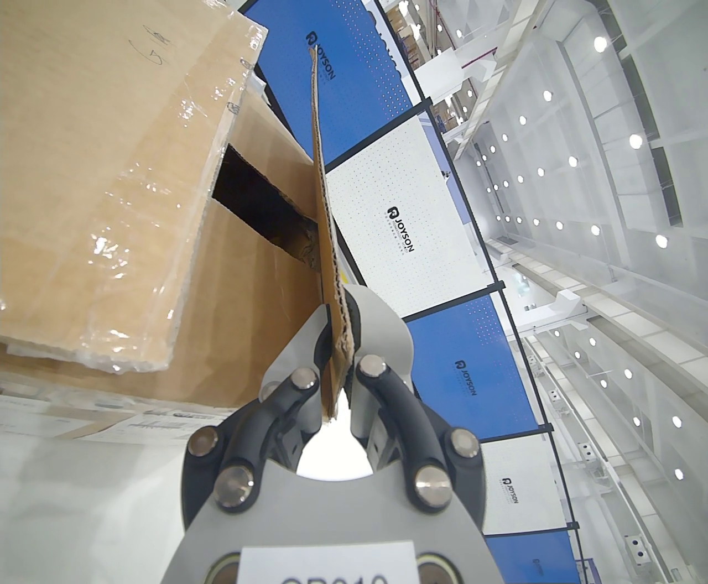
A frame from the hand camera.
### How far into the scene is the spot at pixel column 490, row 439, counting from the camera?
2.5 m

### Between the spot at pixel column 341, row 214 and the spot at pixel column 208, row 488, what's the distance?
2.5 m

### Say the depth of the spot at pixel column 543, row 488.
2.4 m

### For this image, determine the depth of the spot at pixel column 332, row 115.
2.1 m

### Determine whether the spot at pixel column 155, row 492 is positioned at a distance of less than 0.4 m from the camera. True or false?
True

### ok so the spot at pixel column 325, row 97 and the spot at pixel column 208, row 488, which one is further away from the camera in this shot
The spot at pixel column 325, row 97

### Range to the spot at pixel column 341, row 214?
2.4 m

